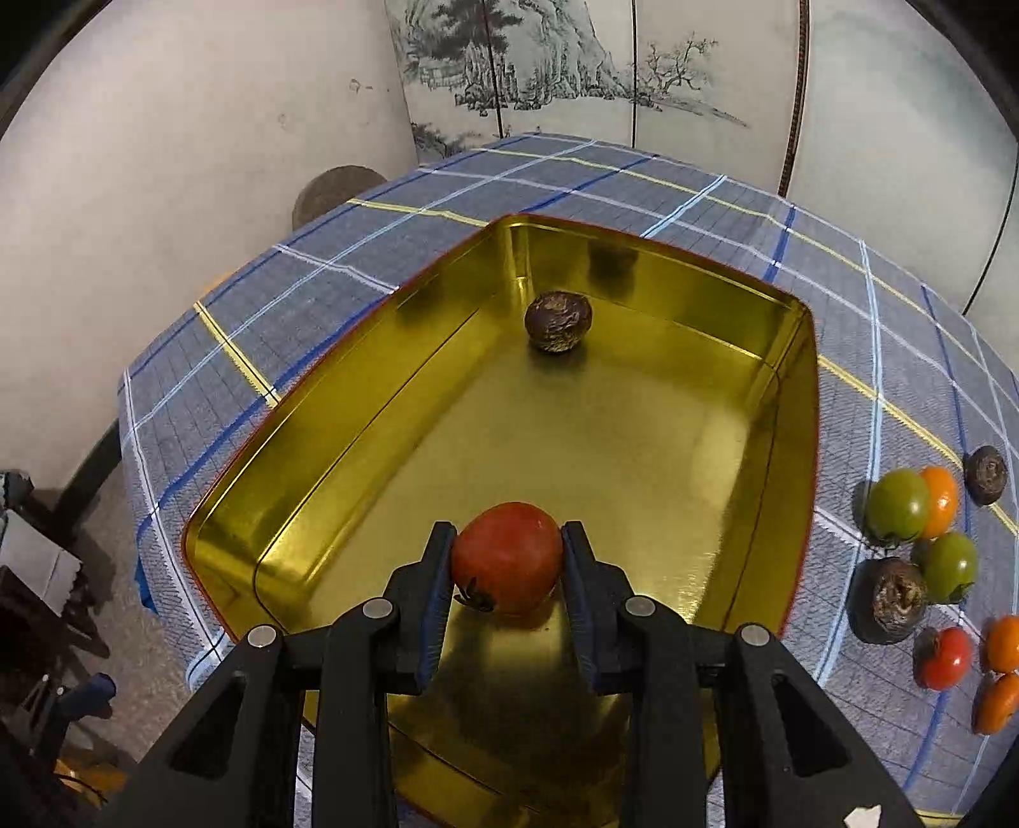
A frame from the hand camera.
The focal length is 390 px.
Width of the dark brown wrinkled fruit greater than 2.2 cm?
Answer: Yep.
Depth of the plaid tablecloth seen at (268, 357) from the viewer?
Answer: 23.0 cm.
Pick the farther one: the red tomato or the gold-lined tin.
Answer: The gold-lined tin.
Tell me how far into the scene the dark brown wrinkled fruit sits, measured from the camera.
Answer: 18.4 cm.
